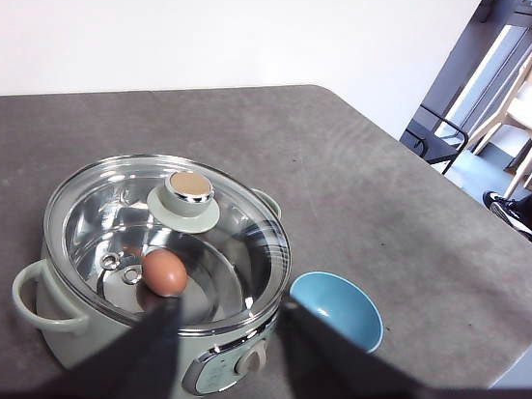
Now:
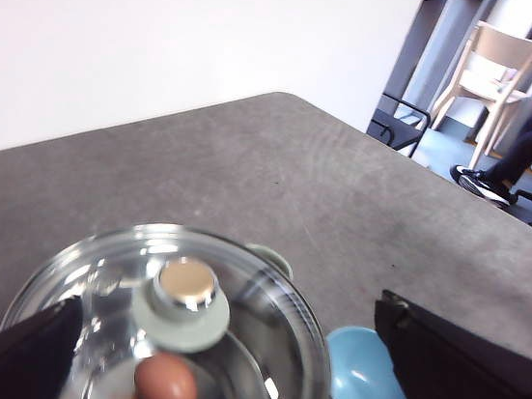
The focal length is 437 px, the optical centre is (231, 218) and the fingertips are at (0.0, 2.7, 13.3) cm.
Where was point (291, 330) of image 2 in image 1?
[266, 247]
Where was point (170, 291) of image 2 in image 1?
[176, 187]
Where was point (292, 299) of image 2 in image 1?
[271, 225]
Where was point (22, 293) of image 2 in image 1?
[73, 179]
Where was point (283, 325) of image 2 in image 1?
[261, 242]
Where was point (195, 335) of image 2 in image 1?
[189, 224]
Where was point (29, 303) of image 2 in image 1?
[77, 187]
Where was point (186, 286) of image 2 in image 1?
[189, 188]
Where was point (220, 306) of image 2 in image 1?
[213, 209]
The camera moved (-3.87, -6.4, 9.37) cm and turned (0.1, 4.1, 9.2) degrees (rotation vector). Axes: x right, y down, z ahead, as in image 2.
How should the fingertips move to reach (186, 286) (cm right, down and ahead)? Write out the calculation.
In image 1: (189, 188)
Lens distortion: small
With the camera's turn undone = (189, 188) rotated by (-0.1, -4.1, -9.2) degrees = (153, 198)
Parallax in y = 198 - 286 = -88 px
Pixels from centre = 198 - 218 = -20 px
Depth = (focal length · move down - pixels from centre · move ahead) / parallax = (437 · (-6.4) - (-20) · 9.37) / (-88) = (-2796.8 - (-187.4)) / (-88) = -2609.4 / (-88) = 29.7 cm
Right of the camera = (x - centre x) · depth / focal length = (186 - 231) · 29.7 / 437 = -3.1 cm
Down from the camera = (y - centre y) · depth / focal length = (286 - 218) · 29.7 / 437 = 4.6 cm
Offset = (right, down, depth) - fingertips = (-3.1, 4.6, 29.7) - (0.0, 2.7, 13.3) = (-3.1, 1.9, 16.4) cm
Between the fingers? no
